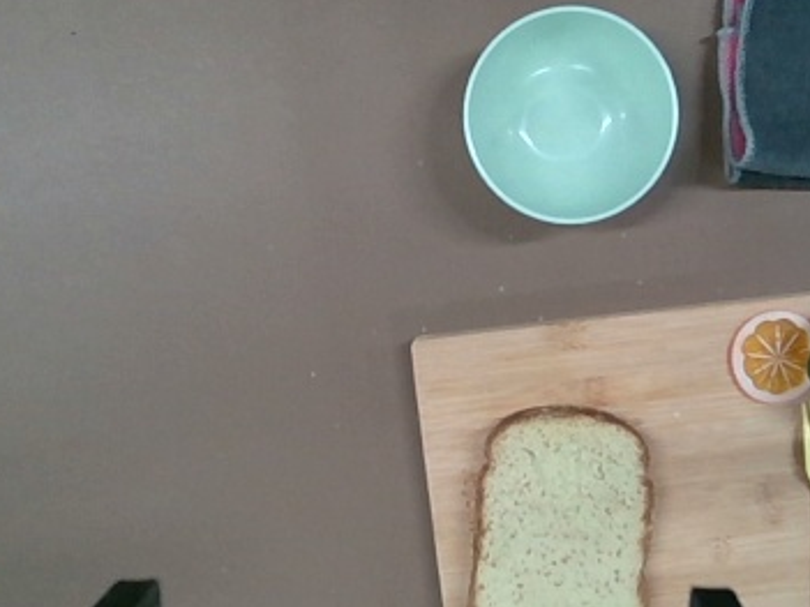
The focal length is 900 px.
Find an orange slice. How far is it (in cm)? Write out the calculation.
Position in the image: (771, 347)
Opposite edges: (773, 312), (773, 402)
Size in the image = 402 - 312 = 90 px
Actual size ≈ 5.6 cm
Depth = focal length * actual size / size in the image = 900 * 5.6 / 90 = 56.0 cm
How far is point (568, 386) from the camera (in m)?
0.551
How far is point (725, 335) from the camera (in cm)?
54.9
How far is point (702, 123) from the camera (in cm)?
55.1
